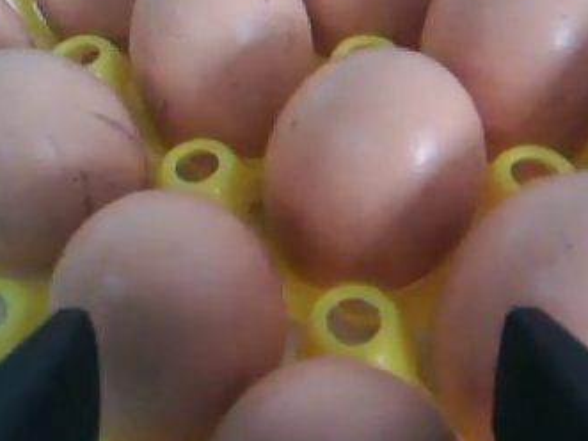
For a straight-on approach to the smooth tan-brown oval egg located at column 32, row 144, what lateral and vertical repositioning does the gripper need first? 0.049 metres to the left; 0.014 metres up.
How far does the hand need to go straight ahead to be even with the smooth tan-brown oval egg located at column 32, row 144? Approx. 0.050 metres.
